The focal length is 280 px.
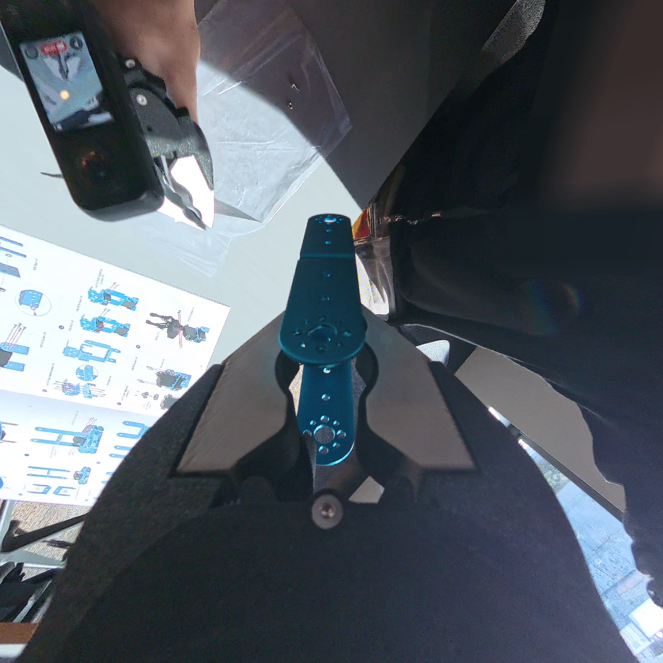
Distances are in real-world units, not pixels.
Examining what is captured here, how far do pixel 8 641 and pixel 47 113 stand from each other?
0.933m

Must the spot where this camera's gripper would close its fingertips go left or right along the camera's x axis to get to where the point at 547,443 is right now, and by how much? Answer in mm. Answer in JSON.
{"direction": "right", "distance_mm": 898}

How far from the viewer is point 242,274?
0.392 m

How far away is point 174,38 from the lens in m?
0.189

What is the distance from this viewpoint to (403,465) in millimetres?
66

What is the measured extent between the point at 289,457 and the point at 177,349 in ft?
1.298

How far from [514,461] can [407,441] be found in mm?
24

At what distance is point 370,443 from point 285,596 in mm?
36

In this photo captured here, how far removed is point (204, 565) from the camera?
45 millimetres

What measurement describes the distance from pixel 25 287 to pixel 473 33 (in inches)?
24.83

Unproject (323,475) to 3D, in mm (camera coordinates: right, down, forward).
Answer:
(-50, 851, 1646)

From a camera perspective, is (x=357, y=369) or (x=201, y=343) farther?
(x=201, y=343)

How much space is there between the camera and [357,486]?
5.776 ft

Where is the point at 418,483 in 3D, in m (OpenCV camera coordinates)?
(0.020, 0.035, 0.063)

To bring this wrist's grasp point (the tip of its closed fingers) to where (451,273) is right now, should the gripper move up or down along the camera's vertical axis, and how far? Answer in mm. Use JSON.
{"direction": "up", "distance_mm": 68}

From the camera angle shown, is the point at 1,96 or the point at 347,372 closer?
the point at 347,372

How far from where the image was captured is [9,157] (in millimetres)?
283

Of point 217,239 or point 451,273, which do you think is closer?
point 217,239

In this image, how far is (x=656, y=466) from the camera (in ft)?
0.674

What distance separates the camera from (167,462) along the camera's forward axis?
0.208 feet

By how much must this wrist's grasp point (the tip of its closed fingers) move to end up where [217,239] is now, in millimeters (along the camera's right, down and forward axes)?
(-150, -106, 213)

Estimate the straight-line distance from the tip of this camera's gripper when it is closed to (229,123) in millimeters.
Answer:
306

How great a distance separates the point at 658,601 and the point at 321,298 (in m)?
0.412

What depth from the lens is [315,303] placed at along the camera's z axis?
99 mm

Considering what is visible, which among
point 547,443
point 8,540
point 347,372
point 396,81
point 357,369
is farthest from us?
point 547,443

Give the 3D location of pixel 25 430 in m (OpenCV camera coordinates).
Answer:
(-0.414, 0.134, 0.377)

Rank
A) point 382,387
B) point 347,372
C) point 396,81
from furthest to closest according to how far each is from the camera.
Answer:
point 396,81, point 347,372, point 382,387
